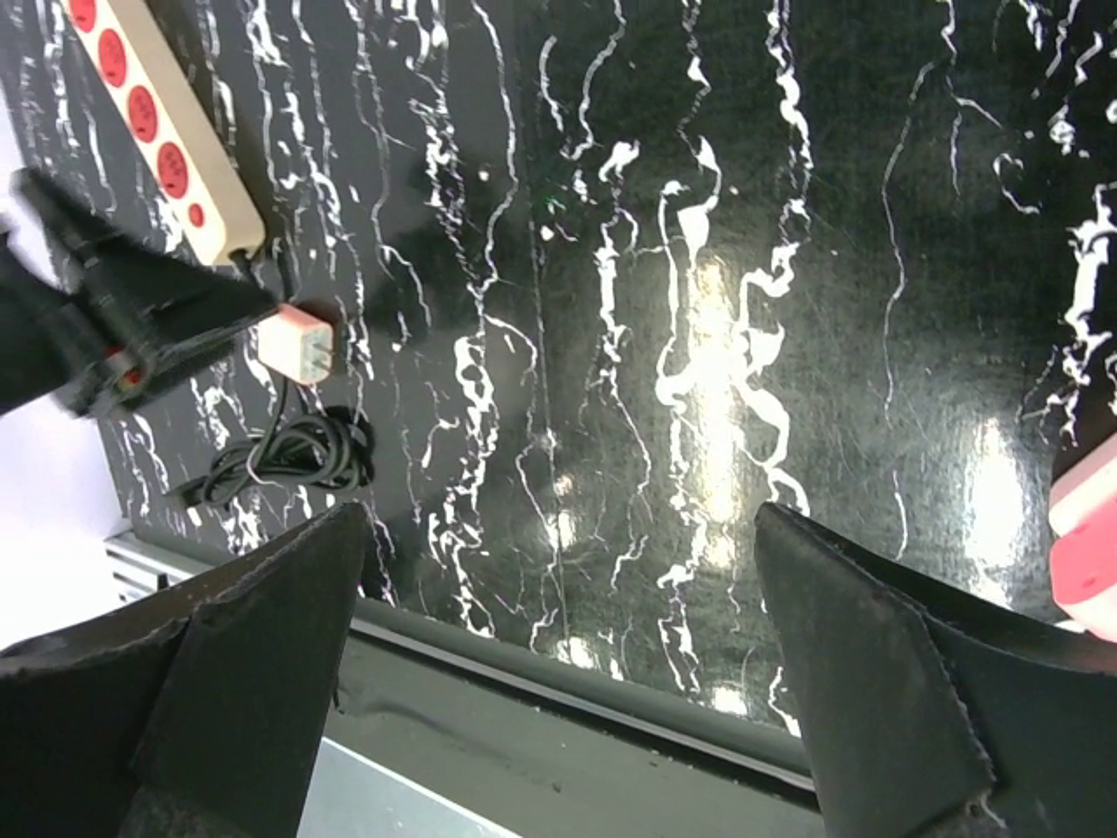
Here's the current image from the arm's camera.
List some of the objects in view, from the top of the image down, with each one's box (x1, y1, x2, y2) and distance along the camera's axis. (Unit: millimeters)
- white power strip: [65, 0, 265, 265]; 452 mm
- coiled black cable: [169, 251, 372, 508]; 473 mm

